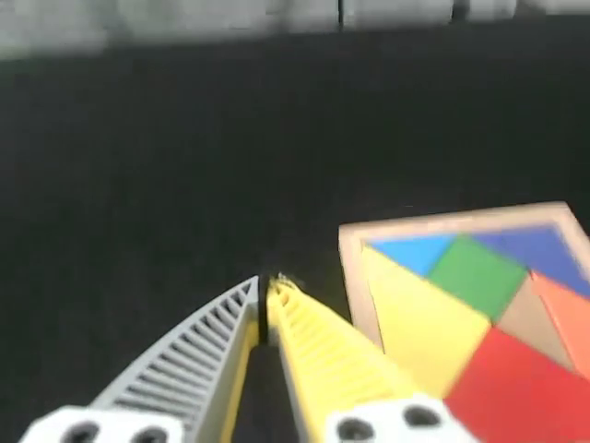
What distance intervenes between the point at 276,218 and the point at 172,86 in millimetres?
171

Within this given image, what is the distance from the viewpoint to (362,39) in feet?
1.204

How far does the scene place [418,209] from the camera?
9.58 inches

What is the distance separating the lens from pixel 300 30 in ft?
1.266

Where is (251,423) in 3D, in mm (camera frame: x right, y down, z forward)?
(-14, 86, 176)

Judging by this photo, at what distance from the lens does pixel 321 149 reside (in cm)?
28.5

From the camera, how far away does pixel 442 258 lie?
215 mm

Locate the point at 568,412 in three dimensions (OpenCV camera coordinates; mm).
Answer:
(111, 76, 163)

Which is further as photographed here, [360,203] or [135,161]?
[135,161]

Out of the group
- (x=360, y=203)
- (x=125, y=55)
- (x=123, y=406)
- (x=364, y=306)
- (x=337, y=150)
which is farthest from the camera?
(x=125, y=55)

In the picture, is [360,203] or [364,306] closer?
[364,306]

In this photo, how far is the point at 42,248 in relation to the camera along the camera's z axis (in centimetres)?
25.1

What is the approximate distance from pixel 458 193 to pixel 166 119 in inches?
8.47

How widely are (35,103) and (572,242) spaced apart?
394mm

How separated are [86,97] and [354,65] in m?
0.223

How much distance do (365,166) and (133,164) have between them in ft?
0.521

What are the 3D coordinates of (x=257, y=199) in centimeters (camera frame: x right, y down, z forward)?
(-1.7, -1.0, 26.2)

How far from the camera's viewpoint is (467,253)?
21.6 centimetres

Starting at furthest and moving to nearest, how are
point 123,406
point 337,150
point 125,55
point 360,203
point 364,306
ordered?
point 125,55, point 337,150, point 360,203, point 364,306, point 123,406

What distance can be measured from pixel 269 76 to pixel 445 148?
154mm

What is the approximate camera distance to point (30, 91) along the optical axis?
1.193 feet

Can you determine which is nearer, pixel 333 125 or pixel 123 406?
pixel 123 406

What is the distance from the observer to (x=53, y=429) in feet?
0.222
